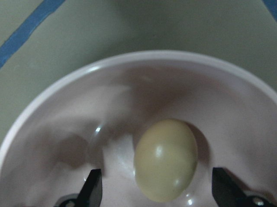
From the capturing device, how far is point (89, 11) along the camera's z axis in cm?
14.0

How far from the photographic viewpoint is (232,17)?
14.3 cm

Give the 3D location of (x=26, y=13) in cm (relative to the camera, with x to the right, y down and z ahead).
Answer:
(-7.9, -6.3, 13.9)

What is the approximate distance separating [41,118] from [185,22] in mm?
120

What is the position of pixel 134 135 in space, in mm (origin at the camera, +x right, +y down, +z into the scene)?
(-4, 25, 156)

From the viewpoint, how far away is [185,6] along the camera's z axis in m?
0.141

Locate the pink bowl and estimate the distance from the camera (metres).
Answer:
(65, 90), 0.136 metres

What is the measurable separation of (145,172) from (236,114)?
0.077 meters

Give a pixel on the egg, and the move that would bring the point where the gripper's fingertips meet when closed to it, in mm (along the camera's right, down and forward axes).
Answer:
(165, 159), offset (4, -23, -36)

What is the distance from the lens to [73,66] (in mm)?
148

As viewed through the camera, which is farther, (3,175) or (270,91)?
(270,91)

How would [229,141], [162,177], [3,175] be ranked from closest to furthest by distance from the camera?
[3,175] < [162,177] < [229,141]

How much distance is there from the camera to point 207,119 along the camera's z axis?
0.491 ft

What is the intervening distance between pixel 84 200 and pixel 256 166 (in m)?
0.110

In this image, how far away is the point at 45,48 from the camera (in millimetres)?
145

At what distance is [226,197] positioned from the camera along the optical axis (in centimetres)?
12.2

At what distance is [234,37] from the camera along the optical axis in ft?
0.482

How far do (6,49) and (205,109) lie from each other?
0.151m

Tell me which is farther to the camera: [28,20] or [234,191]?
[28,20]
